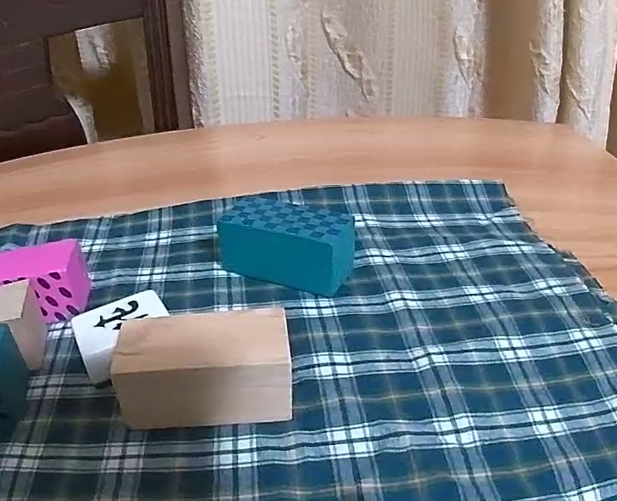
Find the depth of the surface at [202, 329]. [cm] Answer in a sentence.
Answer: Measured from the camera, the surface at [202, 329] is 17.6 centimeters away.
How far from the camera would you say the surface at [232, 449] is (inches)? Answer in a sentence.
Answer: The surface at [232, 449] has a depth from the camera of 6.4 inches.
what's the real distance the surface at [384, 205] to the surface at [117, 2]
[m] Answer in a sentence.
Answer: The surface at [117, 2] lies at a distance from the surface at [384, 205] of about 0.339 meters.
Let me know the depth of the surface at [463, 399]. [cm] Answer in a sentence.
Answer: From the lens, the surface at [463, 399] is about 18.4 centimeters away.
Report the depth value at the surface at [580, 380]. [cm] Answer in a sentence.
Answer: The surface at [580, 380] sits 19.2 centimeters from the camera.
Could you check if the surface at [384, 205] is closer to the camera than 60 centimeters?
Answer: Yes
